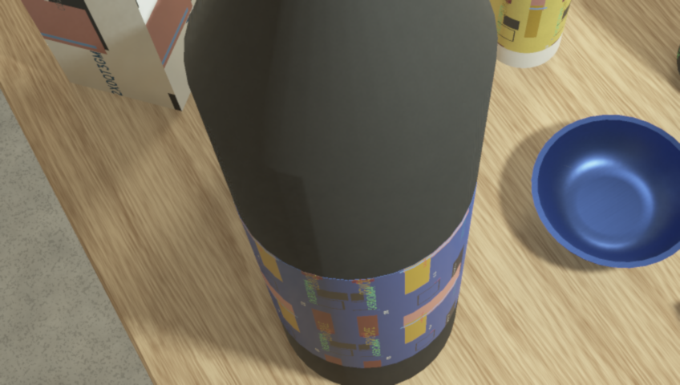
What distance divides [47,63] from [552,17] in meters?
0.283

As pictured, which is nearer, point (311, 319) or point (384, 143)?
point (384, 143)

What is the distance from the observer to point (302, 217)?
0.277m

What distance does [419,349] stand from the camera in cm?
42.3

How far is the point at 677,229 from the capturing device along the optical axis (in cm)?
46.8

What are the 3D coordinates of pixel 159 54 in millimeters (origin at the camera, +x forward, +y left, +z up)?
(481, 90, 69)

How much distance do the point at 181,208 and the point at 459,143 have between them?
0.272 metres

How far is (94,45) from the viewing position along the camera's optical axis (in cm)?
49.2

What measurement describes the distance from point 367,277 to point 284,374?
0.163 meters

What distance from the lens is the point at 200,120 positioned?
0.528m

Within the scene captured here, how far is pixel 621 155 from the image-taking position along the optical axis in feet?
1.626

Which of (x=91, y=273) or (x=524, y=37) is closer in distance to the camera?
(x=524, y=37)

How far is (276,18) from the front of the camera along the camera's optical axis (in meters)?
0.226

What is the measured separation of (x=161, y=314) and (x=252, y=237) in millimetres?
168

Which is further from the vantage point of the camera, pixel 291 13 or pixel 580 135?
pixel 580 135

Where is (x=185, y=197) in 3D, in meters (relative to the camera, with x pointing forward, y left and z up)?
(0.509, 0.082, -0.003)

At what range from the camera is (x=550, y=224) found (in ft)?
1.523
